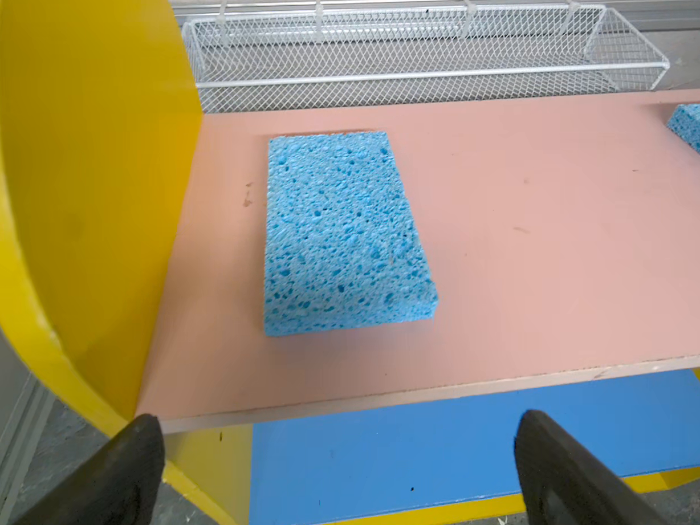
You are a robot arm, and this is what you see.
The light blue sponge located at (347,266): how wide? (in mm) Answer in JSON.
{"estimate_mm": 72}
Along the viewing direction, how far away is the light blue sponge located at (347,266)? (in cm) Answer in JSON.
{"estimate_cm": 17.5}
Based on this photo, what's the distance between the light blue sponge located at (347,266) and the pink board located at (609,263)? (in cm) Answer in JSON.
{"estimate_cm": 13.4}
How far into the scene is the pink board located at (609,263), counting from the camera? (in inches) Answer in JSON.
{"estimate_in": 7.6}
